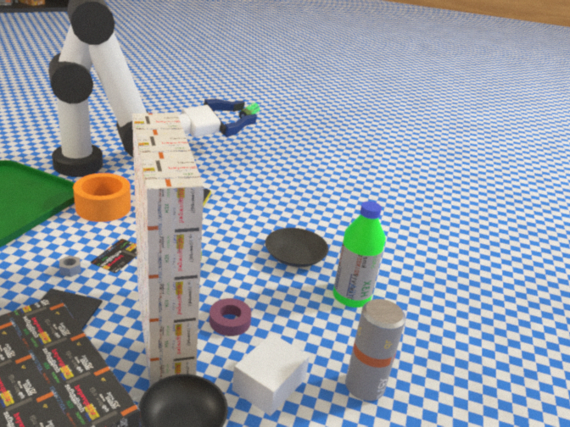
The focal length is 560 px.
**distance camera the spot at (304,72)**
1938 mm.

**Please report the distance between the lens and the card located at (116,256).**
943 mm.

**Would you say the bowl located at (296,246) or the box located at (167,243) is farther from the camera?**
The bowl.

